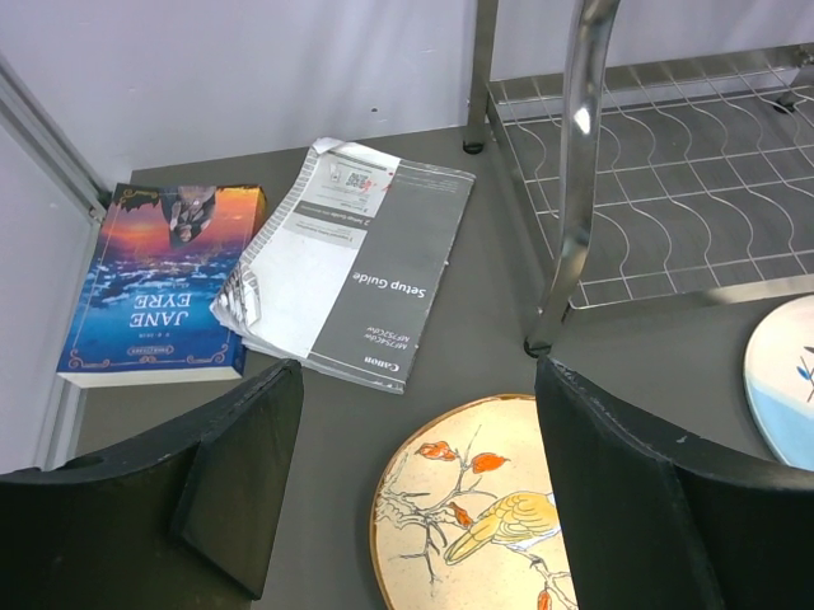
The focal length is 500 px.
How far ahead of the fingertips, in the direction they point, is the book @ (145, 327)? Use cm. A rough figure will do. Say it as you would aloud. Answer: Eighteen centimetres
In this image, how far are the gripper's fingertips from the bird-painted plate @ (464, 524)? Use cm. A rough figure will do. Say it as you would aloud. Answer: Twenty-five centimetres
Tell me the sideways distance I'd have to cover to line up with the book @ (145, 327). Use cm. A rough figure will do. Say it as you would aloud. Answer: Twenty-four centimetres to the left
